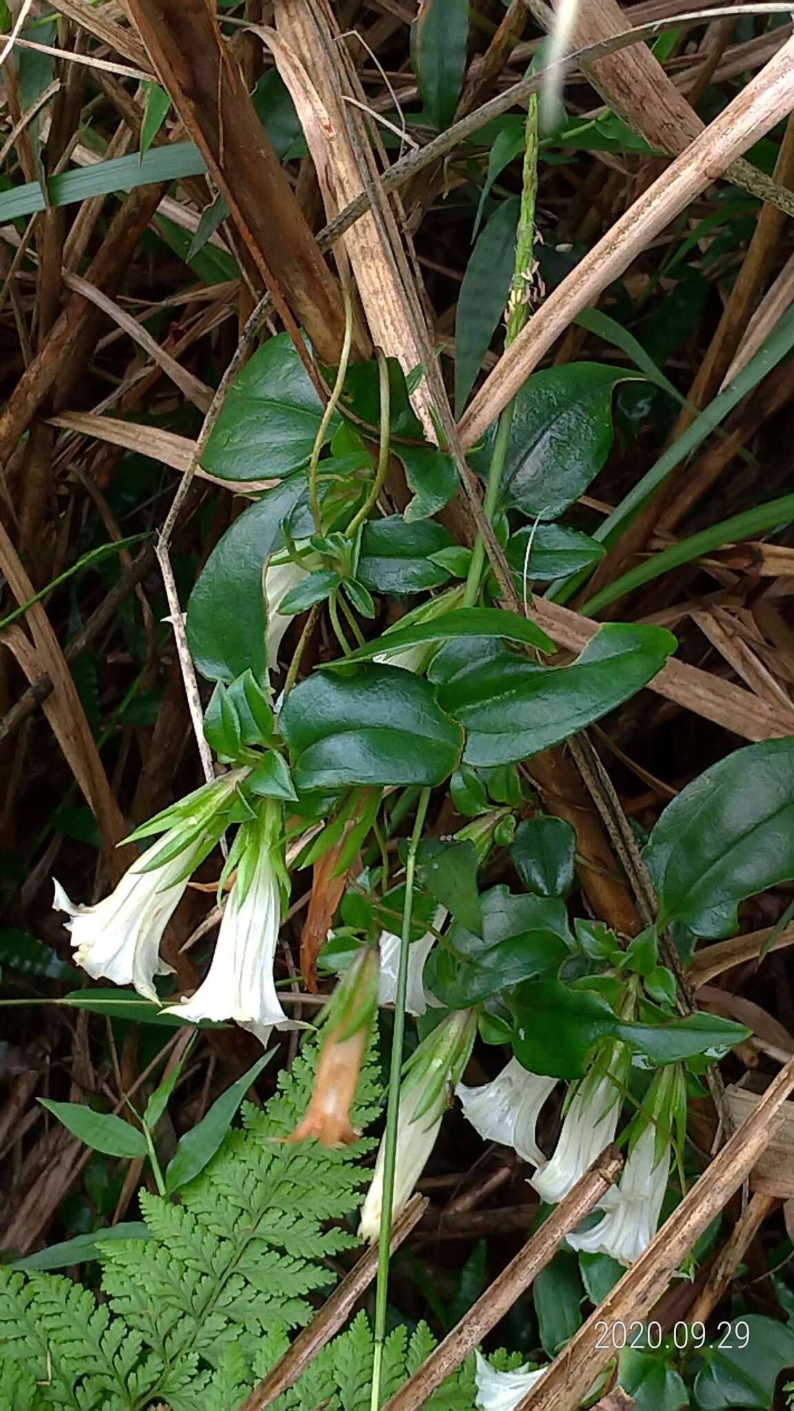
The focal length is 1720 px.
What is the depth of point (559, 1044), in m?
0.359
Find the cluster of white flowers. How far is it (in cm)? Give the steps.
Pixel: (151, 907)
Endpoints: (55, 902), (276, 938)
Apparent size = √((276 − 55)² + (938 − 902)²) = 224 px
True size ≈ 4.5 cm
Distance from the camera = focal length × true size / apparent size = 1720 × 4.5 / 224 = 34.6 cm
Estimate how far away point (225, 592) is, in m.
0.345
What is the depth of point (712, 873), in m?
0.386
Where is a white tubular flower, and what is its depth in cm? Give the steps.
Pixel: (418, 1113)
Endpoints: (371, 1241), (464, 1009)
Apparent size = √((464 − 371)² + (1241 − 1009)²) = 250 px
True size ≈ 5.5 cm
Distance from the camera = focal length × true size / apparent size = 1720 × 5.5 / 250 = 37.8 cm
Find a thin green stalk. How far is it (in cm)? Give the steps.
Pixel: (511, 335)
Endpoints: (472, 605), (535, 94)
Apparent size = √((535 − 472)² + (605 − 94)²) = 515 px
True size ≈ 10.4 cm
Distance from the camera = focal length × true size / apparent size = 1720 × 10.4 / 515 = 34.7 cm
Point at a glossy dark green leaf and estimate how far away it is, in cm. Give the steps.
Pixel: (544, 693)
Endpoints: (457, 718), (674, 645)
Apparent size = √((674 − 457)² + (718 − 645)²) = 229 px
True size ≈ 4.3 cm
Distance from the camera = focal length × true size / apparent size = 1720 × 4.3 / 229 = 32.3 cm
